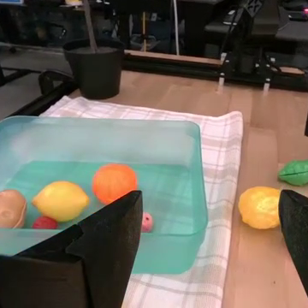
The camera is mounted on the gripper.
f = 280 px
**Before I do anything, I need to know how wide the lemon at (61, 199) is. Round it. Don't use digits.**
Four centimetres.

**what depth is the lemon at (61, 199) at
Round it. Don't use digits.**
Twenty-eight centimetres.

